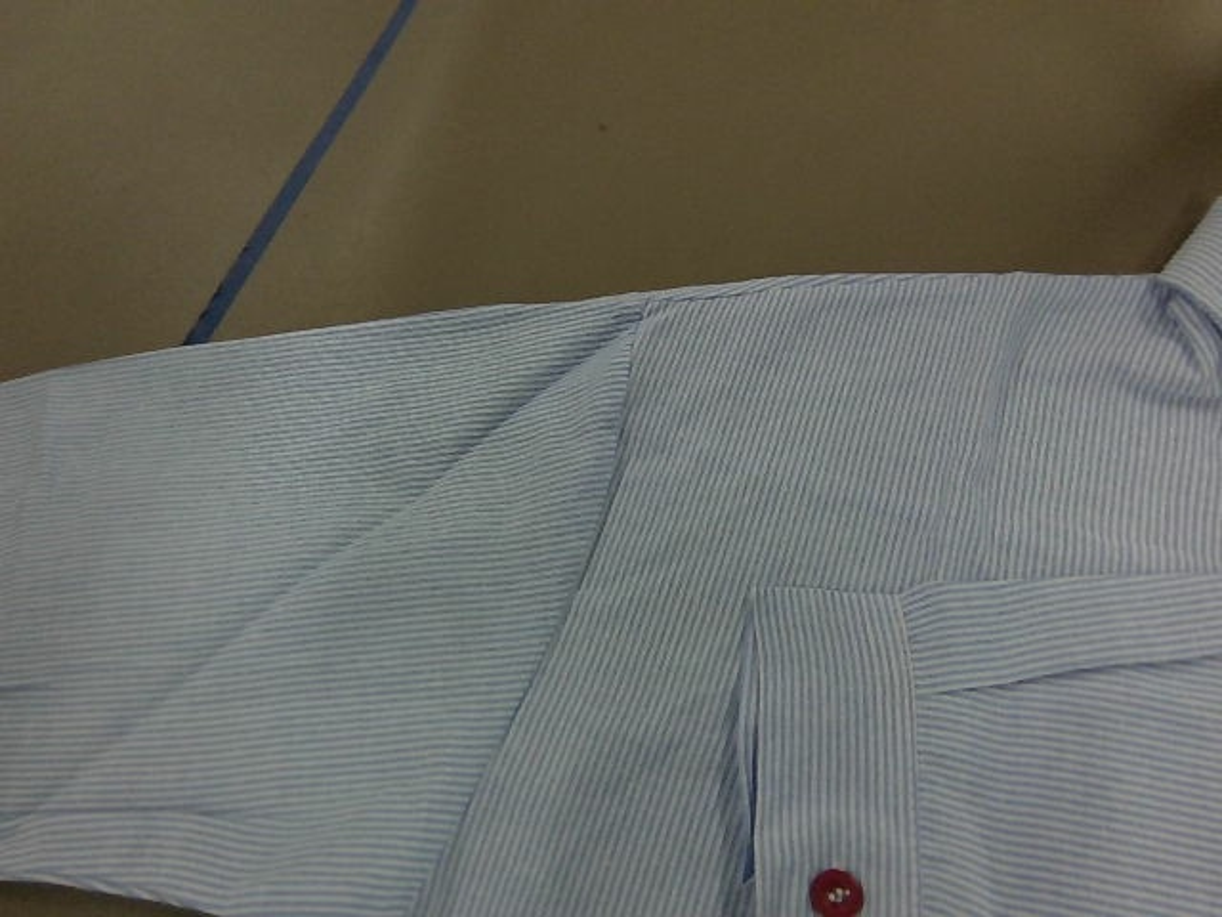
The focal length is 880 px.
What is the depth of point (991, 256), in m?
0.32
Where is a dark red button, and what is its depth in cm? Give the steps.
Location: (833, 883)
Opposite edges: (810, 893), (862, 893)
Size in pixels = 862 - 810 = 52 px
Physical size ≈ 1.3 cm
Depth = focal length × physical size / size in pixels = 880 × 1.3 / 52 = 22.0 cm
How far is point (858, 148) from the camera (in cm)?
34.6
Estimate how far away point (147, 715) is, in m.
0.28
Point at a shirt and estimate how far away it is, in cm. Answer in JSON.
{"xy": [694, 600], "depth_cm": 27.5}
